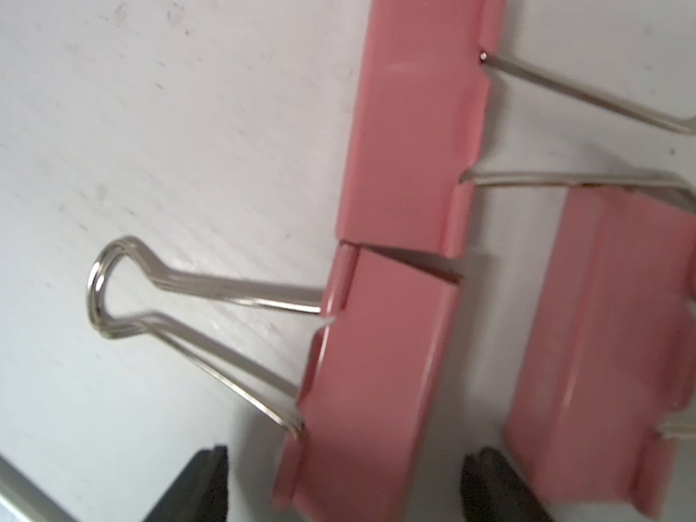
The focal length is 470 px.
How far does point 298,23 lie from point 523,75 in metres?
0.049

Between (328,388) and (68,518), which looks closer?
(328,388)

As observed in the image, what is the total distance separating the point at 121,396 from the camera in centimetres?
11.0

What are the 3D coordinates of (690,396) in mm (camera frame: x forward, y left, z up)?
(89, -62, -22)

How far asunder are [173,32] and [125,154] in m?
0.028

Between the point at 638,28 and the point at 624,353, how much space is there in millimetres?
59

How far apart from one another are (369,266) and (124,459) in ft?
0.238

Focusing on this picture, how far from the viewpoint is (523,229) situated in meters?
0.096

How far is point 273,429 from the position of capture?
10.7 cm

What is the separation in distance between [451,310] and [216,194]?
5.6 centimetres

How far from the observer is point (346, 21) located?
9.6 centimetres

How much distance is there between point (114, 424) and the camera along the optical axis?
0.365ft

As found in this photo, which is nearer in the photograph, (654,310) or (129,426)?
(654,310)

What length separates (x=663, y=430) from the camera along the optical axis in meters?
0.094

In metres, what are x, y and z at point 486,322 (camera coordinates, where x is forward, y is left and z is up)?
(0.099, -0.029, -0.011)

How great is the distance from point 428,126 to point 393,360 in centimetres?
4.1

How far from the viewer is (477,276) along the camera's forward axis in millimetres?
98

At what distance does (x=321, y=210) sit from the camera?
0.330 ft

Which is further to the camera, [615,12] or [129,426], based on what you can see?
[129,426]

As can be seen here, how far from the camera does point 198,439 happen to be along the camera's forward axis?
0.109 meters

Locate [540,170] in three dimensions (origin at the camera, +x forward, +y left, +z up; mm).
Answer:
(95, -39, 18)
